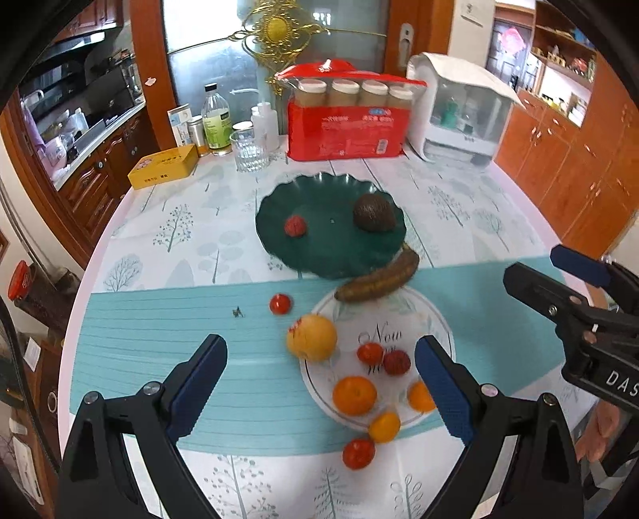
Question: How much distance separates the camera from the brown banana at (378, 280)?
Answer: 12.0in

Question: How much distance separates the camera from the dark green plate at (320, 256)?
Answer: 14.2in

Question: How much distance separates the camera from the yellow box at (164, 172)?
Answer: 18.9in

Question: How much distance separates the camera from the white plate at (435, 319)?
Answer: 12.1in

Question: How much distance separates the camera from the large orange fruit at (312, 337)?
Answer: 9.6in

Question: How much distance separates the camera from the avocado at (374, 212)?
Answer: 14.0in

